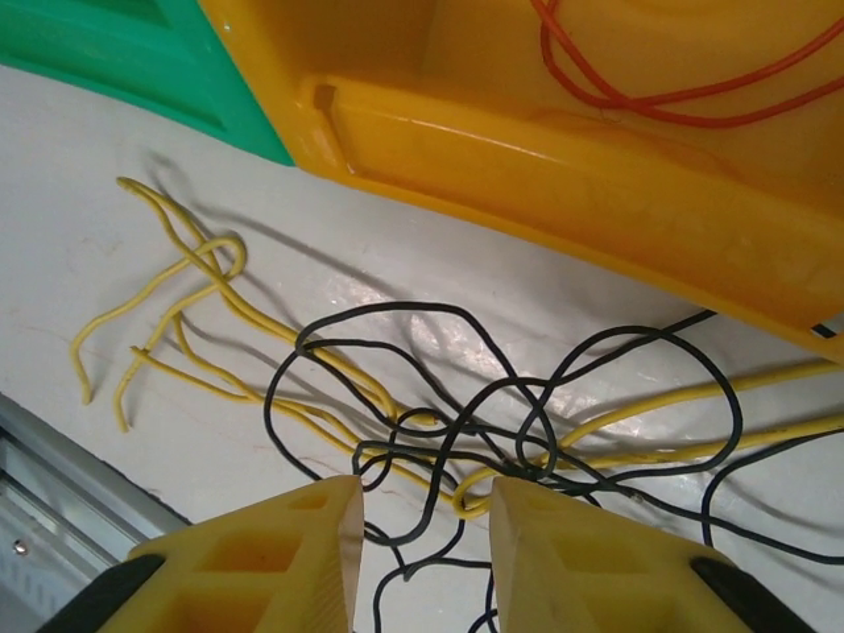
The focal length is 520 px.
[request] What offset, measured in the gripper's frame, separates the fingertips from the glossy orange plastic bin at (420,102)? No need to be exact.
[reply] 1 mm to the left, then 65 mm up, then 24 mm forward
[request] What offset, measured in the gripper's frame, separates the fingertips from the green plastic end bin at (150,53)? No need to be exact.
[reply] 59 mm to the left, then 73 mm up, then 54 mm forward
